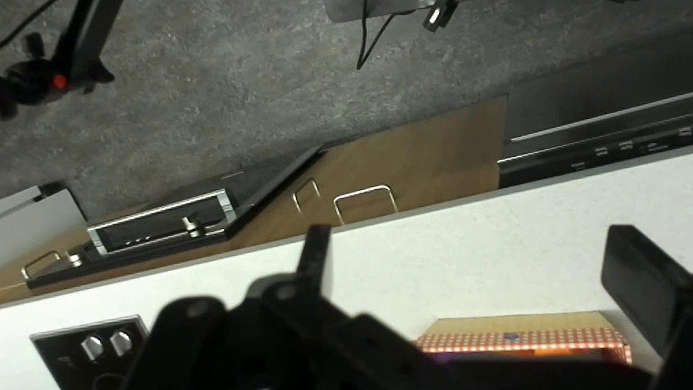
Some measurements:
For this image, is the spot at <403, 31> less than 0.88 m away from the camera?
no
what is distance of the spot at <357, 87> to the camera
approx. 1.67 m
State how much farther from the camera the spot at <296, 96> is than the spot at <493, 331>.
approx. 1.07 m
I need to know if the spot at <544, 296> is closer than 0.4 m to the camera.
no
